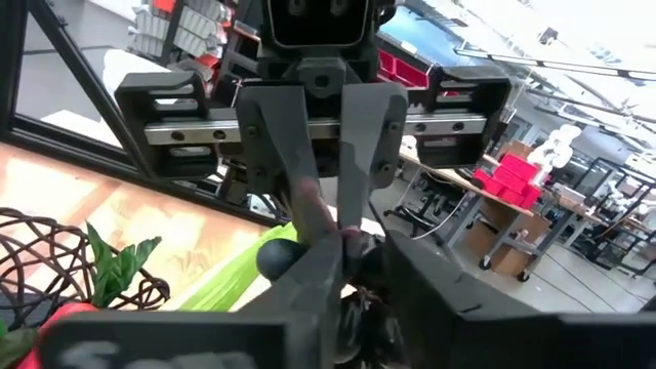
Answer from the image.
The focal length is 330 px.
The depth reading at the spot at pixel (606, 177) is 4.34 m.
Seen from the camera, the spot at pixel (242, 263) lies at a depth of 0.23 m.
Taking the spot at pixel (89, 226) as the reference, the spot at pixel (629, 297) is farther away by 3.99 m.
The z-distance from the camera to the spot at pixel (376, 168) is 0.17 m.
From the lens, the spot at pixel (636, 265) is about 4.46 m away.
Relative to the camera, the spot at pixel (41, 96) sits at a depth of 2.09 m.
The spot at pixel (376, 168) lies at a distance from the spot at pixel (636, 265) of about 6.07 m.
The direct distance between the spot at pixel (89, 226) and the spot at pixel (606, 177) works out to 5.63 m.
